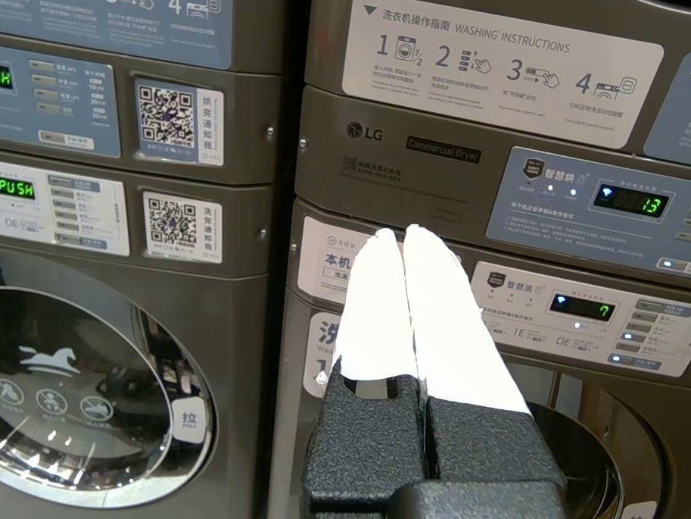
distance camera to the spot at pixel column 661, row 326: 55.9 centimetres
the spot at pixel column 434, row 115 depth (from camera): 48.6 centimetres
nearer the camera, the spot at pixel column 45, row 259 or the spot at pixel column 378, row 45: the spot at pixel column 378, row 45
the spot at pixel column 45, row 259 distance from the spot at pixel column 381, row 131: 48.4 centimetres
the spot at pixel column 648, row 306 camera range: 54.7 centimetres
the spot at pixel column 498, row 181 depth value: 50.1 centimetres
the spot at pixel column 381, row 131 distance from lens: 50.6 centimetres
